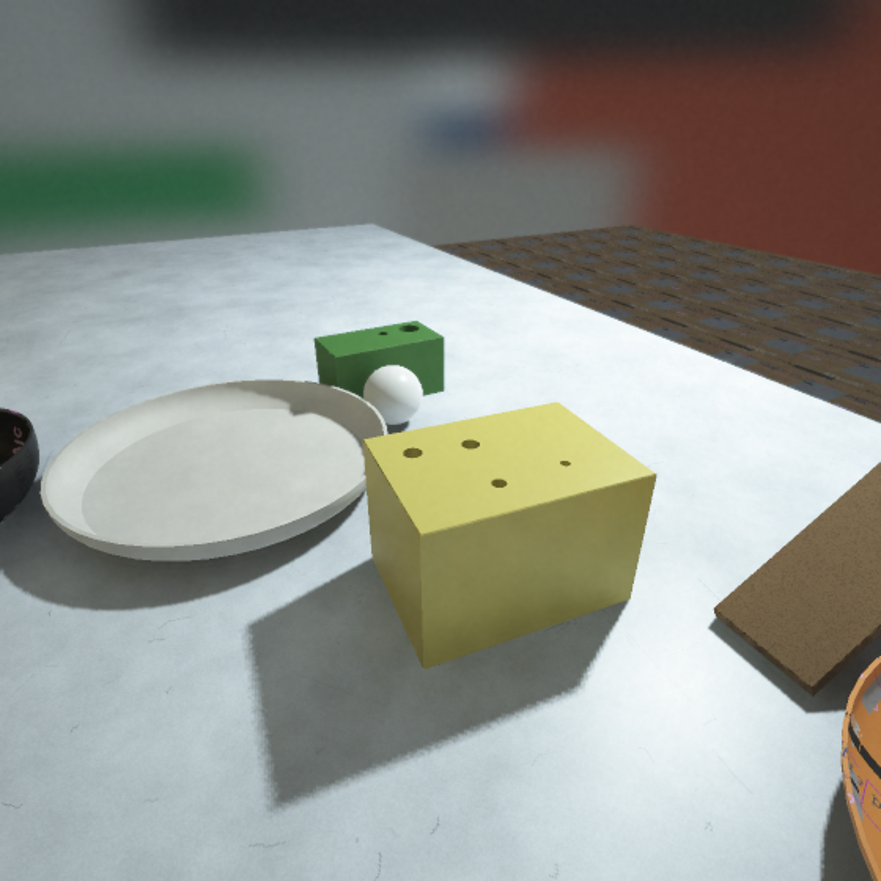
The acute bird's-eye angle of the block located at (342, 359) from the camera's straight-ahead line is 61°.
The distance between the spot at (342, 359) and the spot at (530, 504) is 0.241 meters.
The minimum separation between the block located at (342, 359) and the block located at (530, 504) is 0.165 meters.
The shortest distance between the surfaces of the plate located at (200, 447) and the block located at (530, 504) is 0.025 meters.
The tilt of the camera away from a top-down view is 61°.
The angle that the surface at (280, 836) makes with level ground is 0°.
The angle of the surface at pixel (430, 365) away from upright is 0°.
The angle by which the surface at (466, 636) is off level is 90°.
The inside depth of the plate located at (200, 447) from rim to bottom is 0.018 meters.
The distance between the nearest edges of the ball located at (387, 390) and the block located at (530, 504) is 0.118 meters.
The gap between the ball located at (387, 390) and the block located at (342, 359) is 0.007 meters.
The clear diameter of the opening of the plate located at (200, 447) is 0.191 meters.
